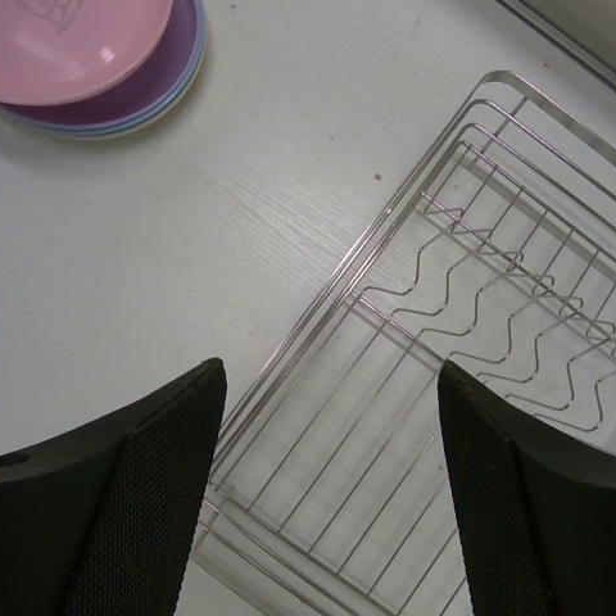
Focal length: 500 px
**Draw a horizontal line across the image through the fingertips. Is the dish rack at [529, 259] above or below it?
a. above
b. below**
a.

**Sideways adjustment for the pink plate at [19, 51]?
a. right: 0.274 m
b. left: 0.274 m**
b.

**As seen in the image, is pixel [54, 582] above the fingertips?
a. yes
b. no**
b.

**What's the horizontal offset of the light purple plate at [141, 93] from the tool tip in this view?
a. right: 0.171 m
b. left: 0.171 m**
b.

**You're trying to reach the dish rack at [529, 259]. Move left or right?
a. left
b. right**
b.

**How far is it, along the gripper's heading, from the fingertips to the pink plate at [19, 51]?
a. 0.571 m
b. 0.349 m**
b.

